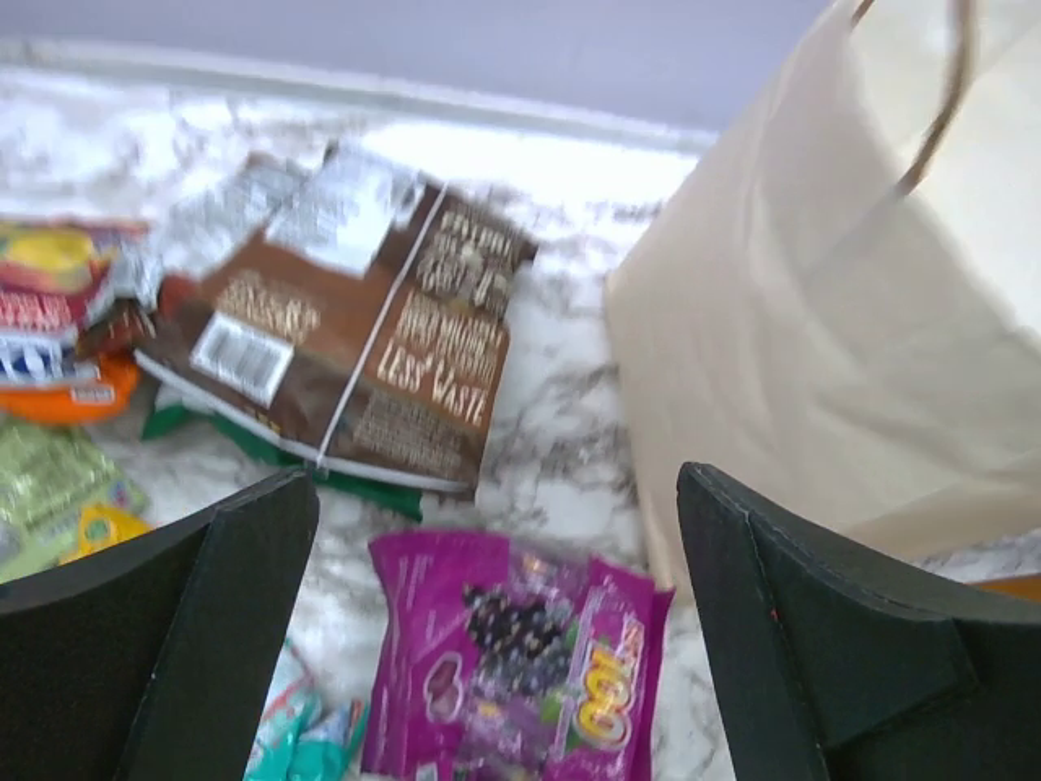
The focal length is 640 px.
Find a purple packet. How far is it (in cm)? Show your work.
Location: (513, 651)
Endpoints: (380, 653), (661, 663)
Size in pixels = √((661 - 380)² + (663 - 653)²) = 281 px
Real size ≈ 15.9 cm
Depth = focal length · real size / size in pixels = 640 · 15.9 / 281 = 36.2 cm
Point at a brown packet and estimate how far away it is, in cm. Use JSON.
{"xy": [366, 334], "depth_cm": 34.6}
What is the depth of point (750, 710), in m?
0.106
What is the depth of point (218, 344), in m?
0.306
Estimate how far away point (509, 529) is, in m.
0.435
